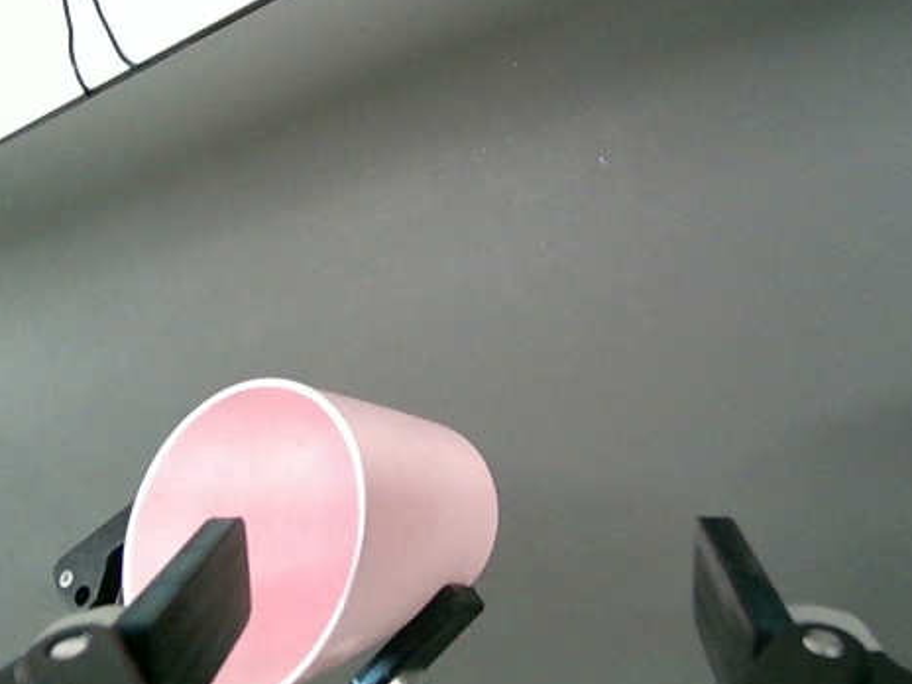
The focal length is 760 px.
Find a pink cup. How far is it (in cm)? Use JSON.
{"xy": [364, 500], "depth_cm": 16.4}
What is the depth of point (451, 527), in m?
0.201
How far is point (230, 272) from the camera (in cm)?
76.4
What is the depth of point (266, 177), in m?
0.737
